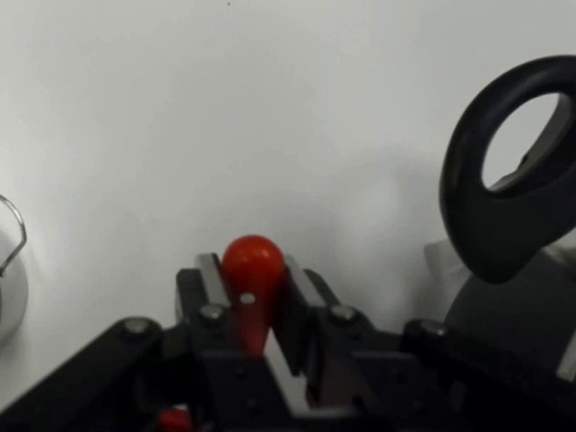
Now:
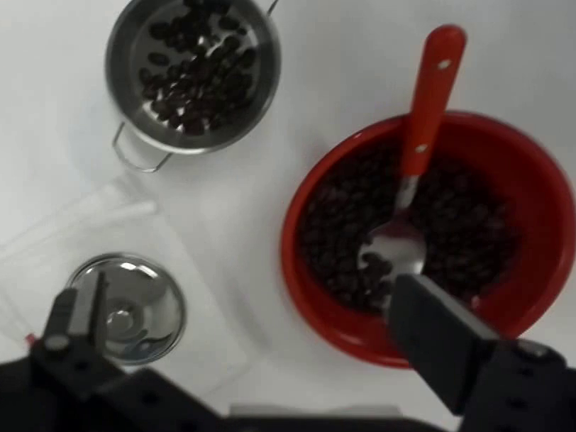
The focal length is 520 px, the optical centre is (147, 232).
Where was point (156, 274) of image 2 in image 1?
out of view
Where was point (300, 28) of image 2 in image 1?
[75, 277]
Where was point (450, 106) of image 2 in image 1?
hidden
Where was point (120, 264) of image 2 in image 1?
out of view
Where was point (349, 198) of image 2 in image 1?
out of view
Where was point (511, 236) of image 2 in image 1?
out of view
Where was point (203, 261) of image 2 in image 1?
out of view
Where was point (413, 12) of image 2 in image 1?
hidden
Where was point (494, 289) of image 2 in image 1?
out of view
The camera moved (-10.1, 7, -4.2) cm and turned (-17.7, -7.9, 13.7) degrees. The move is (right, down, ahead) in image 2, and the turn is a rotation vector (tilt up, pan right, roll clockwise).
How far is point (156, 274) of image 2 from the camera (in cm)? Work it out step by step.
In image 1: out of view, so can't triangulate
Depth: about 37.6 cm
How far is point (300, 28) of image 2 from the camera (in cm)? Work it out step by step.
In image 1: (75, 277)
Lens distortion: small
Without the rotation = (75, 277) rotated by (17.7, 7.9, -13.7) degrees = (140, 123)
Disparity in x = 140 - 300 = -160 px
Pixels from centre = 140 - 147 = -7 px
Depth = (focal length * move right - pixels from centre * move ahead) / disparity = (520 * (-10.1) - (-7) * (-4.2)) / (-160) = (-5252 - 29.4) / (-160) = -5281.4 / (-160) = 33.0 cm
